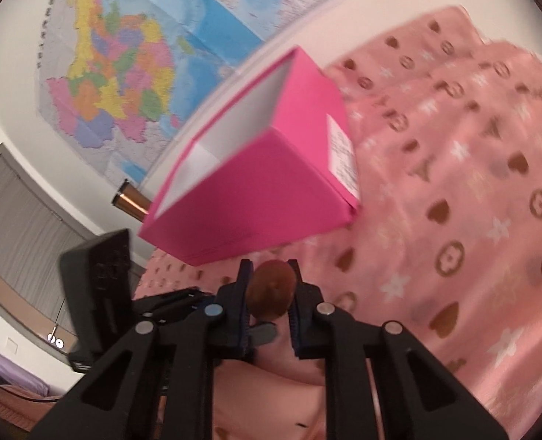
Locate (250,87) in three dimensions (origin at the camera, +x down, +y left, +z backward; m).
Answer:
(-0.214, 0.033, -0.321)

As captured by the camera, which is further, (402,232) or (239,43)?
(239,43)

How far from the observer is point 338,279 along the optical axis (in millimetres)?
156

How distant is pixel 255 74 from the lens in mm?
332

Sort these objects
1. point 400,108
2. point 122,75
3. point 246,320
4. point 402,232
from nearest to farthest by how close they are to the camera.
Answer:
1. point 246,320
2. point 402,232
3. point 400,108
4. point 122,75

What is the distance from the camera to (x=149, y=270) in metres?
0.533

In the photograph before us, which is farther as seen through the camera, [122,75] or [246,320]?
[122,75]

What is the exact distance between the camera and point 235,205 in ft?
0.611

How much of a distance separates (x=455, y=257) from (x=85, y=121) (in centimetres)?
85.8

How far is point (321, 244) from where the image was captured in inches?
7.54

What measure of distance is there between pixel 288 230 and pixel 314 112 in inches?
4.16

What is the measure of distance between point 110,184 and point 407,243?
969mm

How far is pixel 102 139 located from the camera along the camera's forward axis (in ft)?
1.754

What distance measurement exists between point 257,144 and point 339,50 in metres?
0.280

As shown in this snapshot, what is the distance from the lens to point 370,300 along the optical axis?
0.128m

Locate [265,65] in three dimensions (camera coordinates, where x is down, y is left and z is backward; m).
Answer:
(-0.258, 0.009, -0.314)

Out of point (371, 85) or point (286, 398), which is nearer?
point (286, 398)

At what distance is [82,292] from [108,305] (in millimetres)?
28

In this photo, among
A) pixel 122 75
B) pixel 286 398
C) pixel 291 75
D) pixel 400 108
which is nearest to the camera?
pixel 286 398

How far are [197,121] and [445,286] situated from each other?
0.496 metres

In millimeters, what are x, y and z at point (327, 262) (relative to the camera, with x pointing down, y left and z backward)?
(34, -45, -174)

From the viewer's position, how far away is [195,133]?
0.465 metres

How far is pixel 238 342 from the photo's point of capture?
70mm
